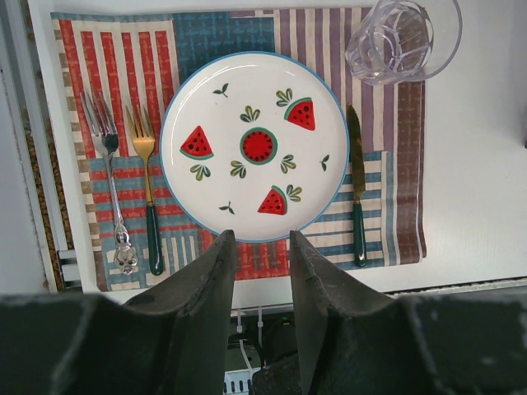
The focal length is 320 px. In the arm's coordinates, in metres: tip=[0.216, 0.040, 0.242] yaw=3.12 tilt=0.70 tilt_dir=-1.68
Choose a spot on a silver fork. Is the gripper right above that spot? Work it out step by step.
Silver fork: pixel (103, 129)
Going straight down, the gripper lands at: (248, 180)
Offset right in the image ~ -0.154 m
Offset up in the image ~ 0.058 m
Image right, in the arm's axes = (cos(yaw), sin(yaw)) = (cos(3.12), sin(3.12)) = (-1.000, 0.022)
Image up, in the arm's axes = (-sin(yaw), cos(yaw)) = (-0.022, -1.000)
Move = offset right * image right + offset up * image up = -0.154 * (-1.000, 0.022) + 0.058 * (-0.022, -1.000) = (0.153, -0.061) m
Goal = tip + move = (0.216, 0.040) + (0.153, -0.061) = (0.369, -0.021) m
Length of the move = sqrt(0.153**2 + (-0.061)**2) = 0.165 m
Lined up (within 0.02 m)? 0.165 >= 0.02, so no
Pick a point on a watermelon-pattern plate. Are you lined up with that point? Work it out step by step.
Watermelon-pattern plate: pixel (255, 143)
Going straight down, the gripper lands at: (248, 180)
Offset right in the image ~ 0.008 m
Offset up in the image ~ 0.041 m
Image right, in the arm's axes = (cos(yaw), sin(yaw)) = (cos(3.12), sin(3.12)) = (-1.000, 0.022)
Image up, in the arm's axes = (-sin(yaw), cos(yaw)) = (-0.022, -1.000)
Move = offset right * image right + offset up * image up = 0.008 * (-1.000, 0.022) + 0.041 * (-0.022, -1.000) = (-0.009, -0.041) m
Goal = tip + move = (0.216, 0.040) + (-0.009, -0.041) = (0.207, -0.001) m
Length of the move = sqrt((-0.009)**2 + (-0.041)**2) = 0.042 m
Lined up (within 0.02 m)? 0.042 >= 0.02, so no
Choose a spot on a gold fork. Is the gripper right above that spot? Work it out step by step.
Gold fork: pixel (142, 132)
Going straight down, the gripper lands at: (248, 180)
Offset right in the image ~ -0.115 m
Offset up in the image ~ 0.055 m
Image right, in the arm's axes = (cos(yaw), sin(yaw)) = (cos(3.12), sin(3.12)) = (-1.000, 0.022)
Image up, in the arm's axes = (-sin(yaw), cos(yaw)) = (-0.022, -1.000)
Move = offset right * image right + offset up * image up = -0.115 * (-1.000, 0.022) + 0.055 * (-0.022, -1.000) = (0.114, -0.058) m
Goal = tip + move = (0.216, 0.040) + (0.114, -0.058) = (0.330, -0.018) m
Length of the move = sqrt(0.114**2 + (-0.058)**2) = 0.128 m
Lined up (within 0.02 m)? 0.128 >= 0.02, so no
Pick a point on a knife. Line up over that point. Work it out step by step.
Knife: pixel (354, 125)
Going straight down, the gripper lands at: (248, 180)
Offset right in the image ~ 0.124 m
Offset up in the image ~ 0.062 m
Image right, in the arm's axes = (cos(yaw), sin(yaw)) = (cos(3.12), sin(3.12)) = (-1.000, 0.022)
Image up, in the arm's axes = (-sin(yaw), cos(yaw)) = (-0.022, -1.000)
Move = offset right * image right + offset up * image up = 0.124 * (-1.000, 0.022) + 0.062 * (-0.022, -1.000) = (-0.125, -0.059) m
Goal = tip + move = (0.216, 0.040) + (-0.125, -0.059) = (0.091, -0.019) m
Length of the move = sqrt((-0.125)**2 + (-0.059)**2) = 0.138 m
Already lined up (within 0.02 m)? 0.138 >= 0.02, so no
